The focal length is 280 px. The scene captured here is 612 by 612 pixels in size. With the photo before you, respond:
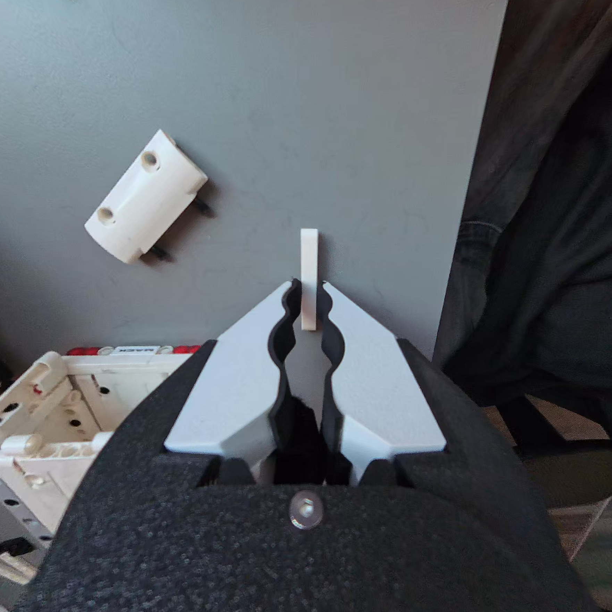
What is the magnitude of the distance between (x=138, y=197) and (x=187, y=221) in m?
0.022

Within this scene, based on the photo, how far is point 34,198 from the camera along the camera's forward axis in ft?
0.435

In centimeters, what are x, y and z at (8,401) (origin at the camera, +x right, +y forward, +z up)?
(-12.6, 11.9, -4.1)

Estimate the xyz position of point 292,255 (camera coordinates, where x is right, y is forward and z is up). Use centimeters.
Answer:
(-0.7, 14.7, 2.6)

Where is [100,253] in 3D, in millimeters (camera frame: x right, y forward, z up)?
(-102, 143, 26)

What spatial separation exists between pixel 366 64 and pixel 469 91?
4.6 centimetres

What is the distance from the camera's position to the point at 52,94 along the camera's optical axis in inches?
4.68

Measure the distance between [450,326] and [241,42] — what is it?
0.282 m

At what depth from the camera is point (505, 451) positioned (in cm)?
6.1

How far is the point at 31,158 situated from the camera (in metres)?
0.127

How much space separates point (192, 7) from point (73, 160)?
7.9 cm

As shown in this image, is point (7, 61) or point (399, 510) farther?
point (7, 61)

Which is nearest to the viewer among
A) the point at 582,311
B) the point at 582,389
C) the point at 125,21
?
the point at 125,21

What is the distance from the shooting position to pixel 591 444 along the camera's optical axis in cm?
29.2

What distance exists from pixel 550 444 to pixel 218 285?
389mm

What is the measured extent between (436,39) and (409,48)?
0.011 meters

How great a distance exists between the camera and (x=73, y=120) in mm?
122

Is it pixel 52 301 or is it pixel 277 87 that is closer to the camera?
pixel 277 87

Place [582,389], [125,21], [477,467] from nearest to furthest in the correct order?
[477,467] < [125,21] < [582,389]

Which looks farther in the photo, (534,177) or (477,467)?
(534,177)

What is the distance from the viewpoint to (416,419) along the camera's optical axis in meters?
0.069

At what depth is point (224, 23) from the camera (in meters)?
0.113

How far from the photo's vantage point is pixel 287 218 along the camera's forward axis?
0.140 m
